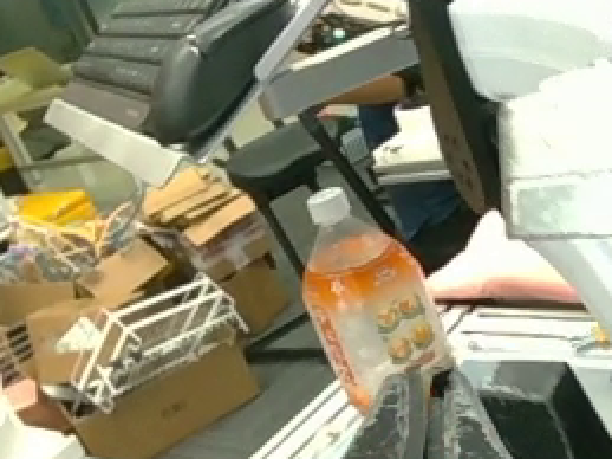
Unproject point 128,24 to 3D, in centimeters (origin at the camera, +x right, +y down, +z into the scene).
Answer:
(-12.5, -14.7, 77.0)

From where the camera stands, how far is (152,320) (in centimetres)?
273.1

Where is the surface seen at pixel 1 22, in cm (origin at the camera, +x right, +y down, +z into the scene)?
(-138.3, -94.8, 498.6)

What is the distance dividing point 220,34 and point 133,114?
5.00 inches

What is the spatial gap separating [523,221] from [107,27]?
71.0 cm

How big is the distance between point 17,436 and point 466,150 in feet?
2.079

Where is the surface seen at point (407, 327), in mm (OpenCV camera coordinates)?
(80, 76, 784)

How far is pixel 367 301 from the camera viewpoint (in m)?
0.774

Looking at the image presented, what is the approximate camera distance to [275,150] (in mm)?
2567

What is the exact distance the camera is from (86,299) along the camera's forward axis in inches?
114.76

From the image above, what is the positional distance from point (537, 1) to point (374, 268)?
393mm

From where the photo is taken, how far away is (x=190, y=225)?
117.79 inches

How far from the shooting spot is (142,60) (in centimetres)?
67.8

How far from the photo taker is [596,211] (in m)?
0.148

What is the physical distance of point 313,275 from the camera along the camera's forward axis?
0.802m

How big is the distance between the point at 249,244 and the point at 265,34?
246.6cm

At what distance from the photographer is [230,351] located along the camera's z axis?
8.898ft

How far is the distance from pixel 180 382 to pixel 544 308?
6.053 ft
